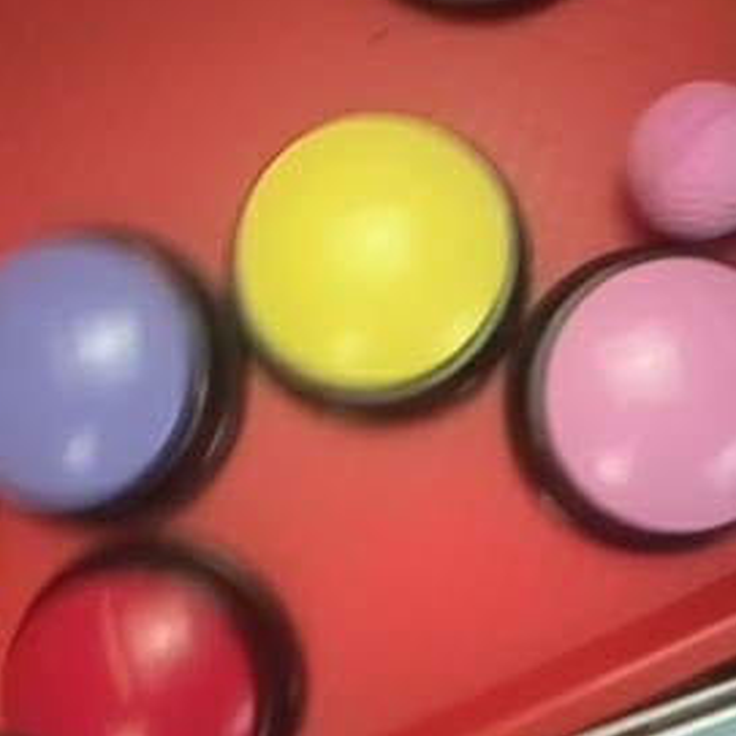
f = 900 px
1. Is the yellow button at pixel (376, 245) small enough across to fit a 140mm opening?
Yep.
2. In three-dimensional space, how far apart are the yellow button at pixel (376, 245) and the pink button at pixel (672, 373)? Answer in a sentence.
It's about 83mm.
